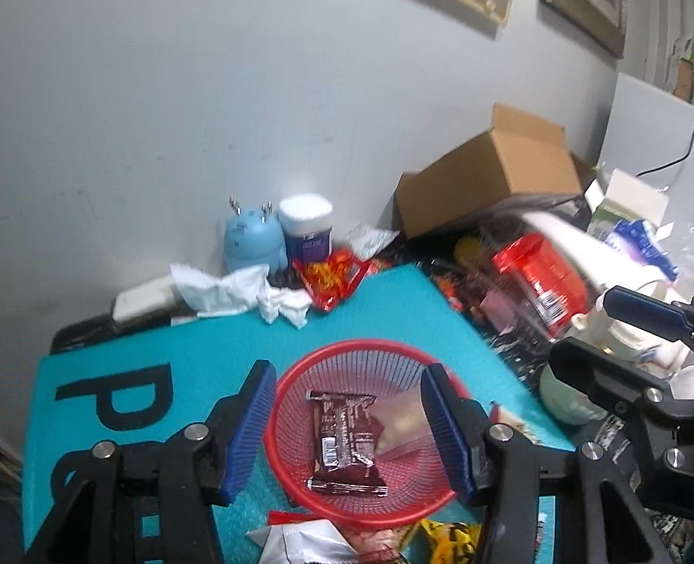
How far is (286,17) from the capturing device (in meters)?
0.305

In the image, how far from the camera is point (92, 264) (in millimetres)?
362

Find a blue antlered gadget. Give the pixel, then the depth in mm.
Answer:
(252, 240), 398 mm

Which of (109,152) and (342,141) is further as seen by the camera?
(342,141)

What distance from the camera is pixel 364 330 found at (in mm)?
396

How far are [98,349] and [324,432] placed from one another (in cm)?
32.1

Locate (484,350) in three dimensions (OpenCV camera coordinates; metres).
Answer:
(0.168, 0.084, 0.370)

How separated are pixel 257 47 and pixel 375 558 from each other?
0.517m

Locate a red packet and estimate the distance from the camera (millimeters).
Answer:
(541, 275), 386 millimeters

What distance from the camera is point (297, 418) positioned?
285 millimetres

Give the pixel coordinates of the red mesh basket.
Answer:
[294,387]

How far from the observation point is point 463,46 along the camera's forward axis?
0.426 meters

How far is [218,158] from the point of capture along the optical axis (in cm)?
38.2

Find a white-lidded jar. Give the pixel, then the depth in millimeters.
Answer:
[306,229], 435 millimeters

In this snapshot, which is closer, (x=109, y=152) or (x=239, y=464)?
(x=239, y=464)

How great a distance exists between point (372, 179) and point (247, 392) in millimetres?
468

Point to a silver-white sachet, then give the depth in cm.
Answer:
[301, 545], 16.2 cm

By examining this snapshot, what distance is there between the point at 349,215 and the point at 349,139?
0.128 m

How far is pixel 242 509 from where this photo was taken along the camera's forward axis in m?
0.225

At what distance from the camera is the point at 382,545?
0.570ft

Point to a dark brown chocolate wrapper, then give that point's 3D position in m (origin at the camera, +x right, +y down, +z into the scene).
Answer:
(344, 444), at (-0.002, 0.139, 0.257)

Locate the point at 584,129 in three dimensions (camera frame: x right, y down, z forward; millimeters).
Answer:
(708, -455, 711)

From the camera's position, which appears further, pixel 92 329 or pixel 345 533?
pixel 92 329
